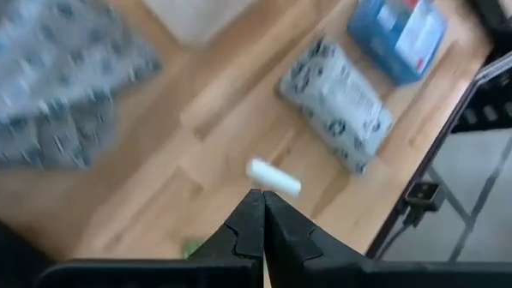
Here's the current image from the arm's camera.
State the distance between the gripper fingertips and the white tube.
roughly 251 mm
